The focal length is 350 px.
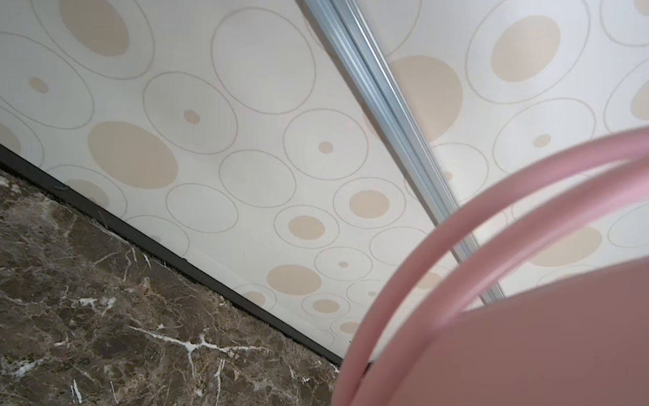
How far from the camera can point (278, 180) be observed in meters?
0.48

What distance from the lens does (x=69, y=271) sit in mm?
445

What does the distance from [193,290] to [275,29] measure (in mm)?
413

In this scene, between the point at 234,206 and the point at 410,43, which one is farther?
the point at 234,206

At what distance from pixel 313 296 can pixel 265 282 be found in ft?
0.33

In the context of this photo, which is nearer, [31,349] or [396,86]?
[396,86]

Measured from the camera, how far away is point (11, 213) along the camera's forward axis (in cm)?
42.1

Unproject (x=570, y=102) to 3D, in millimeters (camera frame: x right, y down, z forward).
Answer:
(258, -97, 368)

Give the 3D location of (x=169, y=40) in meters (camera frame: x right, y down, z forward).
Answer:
(-0.149, -0.144, 0.362)

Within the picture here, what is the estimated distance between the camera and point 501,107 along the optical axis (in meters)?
0.38

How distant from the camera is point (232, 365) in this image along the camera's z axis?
599 millimetres

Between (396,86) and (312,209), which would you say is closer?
(396,86)

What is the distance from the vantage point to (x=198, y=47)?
14.40 inches

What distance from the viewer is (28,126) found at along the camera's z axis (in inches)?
17.43

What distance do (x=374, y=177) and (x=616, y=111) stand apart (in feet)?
0.88

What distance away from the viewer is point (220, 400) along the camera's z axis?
0.56 meters

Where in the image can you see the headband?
(575,361)

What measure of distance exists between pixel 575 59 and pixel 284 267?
49.6cm
